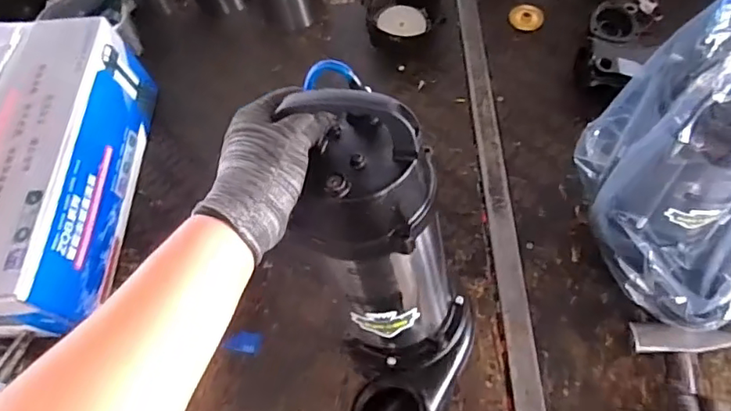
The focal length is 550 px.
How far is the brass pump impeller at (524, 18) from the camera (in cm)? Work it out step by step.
Opposite edges: (507, 17), (545, 17)
Real span ≈ 6.6 cm
Span in the image = 545 - 507 = 38 px
Depth = focal length × real span / span in the image = 550 × 6.6 / 38 = 95.5 cm
